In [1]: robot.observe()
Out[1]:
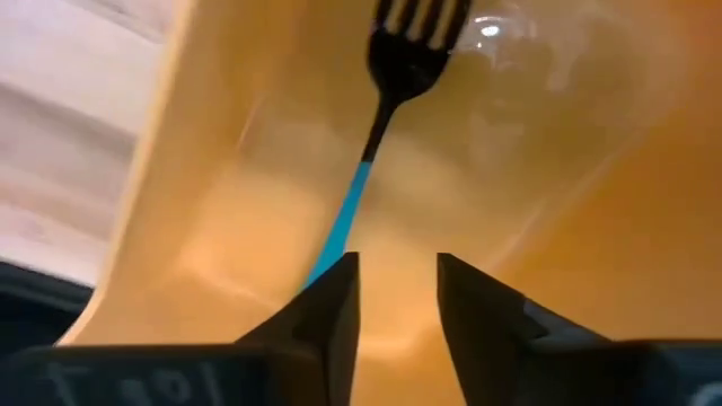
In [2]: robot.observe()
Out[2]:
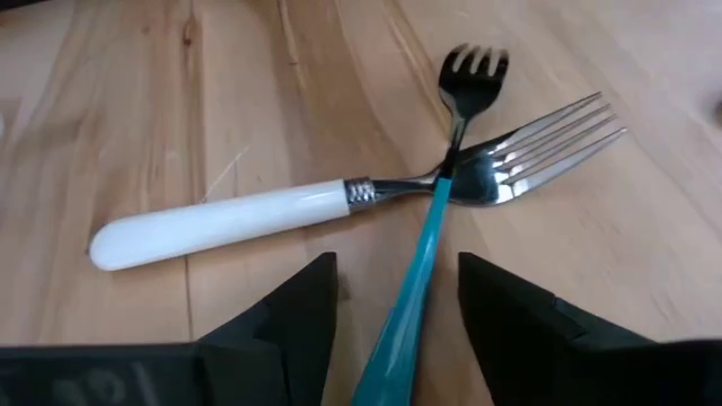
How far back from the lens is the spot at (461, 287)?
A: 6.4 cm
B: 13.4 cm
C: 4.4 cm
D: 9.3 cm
D
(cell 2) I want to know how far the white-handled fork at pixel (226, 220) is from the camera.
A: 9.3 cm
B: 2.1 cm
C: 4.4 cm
A
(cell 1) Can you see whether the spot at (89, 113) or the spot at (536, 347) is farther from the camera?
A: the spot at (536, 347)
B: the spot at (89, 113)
B
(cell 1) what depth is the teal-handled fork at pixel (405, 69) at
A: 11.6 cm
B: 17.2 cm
A
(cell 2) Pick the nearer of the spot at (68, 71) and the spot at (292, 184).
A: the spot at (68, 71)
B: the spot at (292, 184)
B
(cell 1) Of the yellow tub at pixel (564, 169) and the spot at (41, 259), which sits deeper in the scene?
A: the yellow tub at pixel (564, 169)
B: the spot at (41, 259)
B
